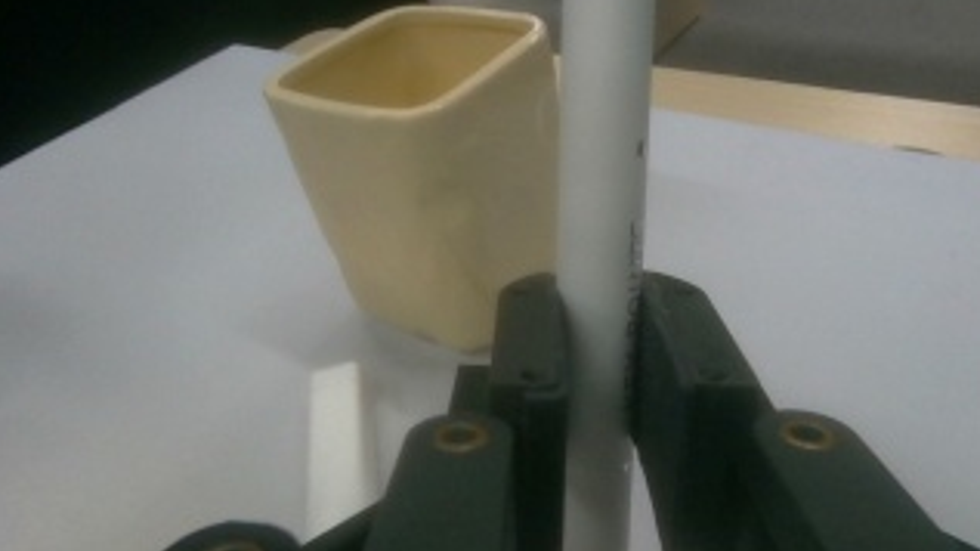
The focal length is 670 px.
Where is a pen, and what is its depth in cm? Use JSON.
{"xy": [604, 100], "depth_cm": 8.6}
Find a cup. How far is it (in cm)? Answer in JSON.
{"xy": [415, 159], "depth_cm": 20.9}
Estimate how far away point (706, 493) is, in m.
0.075
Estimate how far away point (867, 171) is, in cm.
34.2
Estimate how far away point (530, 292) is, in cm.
9.6
